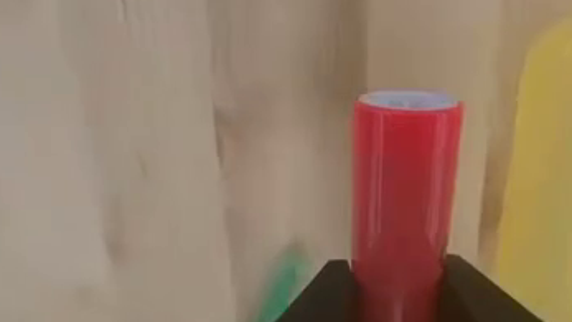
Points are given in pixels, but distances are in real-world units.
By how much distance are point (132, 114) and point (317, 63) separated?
2.59 inches

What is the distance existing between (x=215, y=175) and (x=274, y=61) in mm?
46

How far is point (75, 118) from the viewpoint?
7.58 inches

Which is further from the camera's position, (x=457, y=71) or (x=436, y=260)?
(x=457, y=71)

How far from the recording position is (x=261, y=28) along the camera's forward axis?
176mm

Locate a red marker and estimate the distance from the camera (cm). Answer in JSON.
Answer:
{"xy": [406, 203], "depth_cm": 8.7}

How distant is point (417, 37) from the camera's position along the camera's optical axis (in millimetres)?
170

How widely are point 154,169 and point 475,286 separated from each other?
0.136m

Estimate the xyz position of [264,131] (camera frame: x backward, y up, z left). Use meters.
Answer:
(-0.187, 0.010, 0.007)

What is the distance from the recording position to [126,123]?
0.627 feet

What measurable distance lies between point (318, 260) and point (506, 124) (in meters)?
0.084

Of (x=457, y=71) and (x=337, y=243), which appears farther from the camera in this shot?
(x=337, y=243)

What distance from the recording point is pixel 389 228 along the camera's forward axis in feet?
0.292

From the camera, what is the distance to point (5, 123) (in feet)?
0.643

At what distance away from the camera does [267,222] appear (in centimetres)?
19.8

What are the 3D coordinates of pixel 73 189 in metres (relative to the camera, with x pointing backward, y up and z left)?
(-0.202, -0.011, 0.077)

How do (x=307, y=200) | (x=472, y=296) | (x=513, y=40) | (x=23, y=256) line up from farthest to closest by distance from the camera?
(x=23, y=256) > (x=307, y=200) > (x=513, y=40) > (x=472, y=296)

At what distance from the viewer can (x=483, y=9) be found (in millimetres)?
165
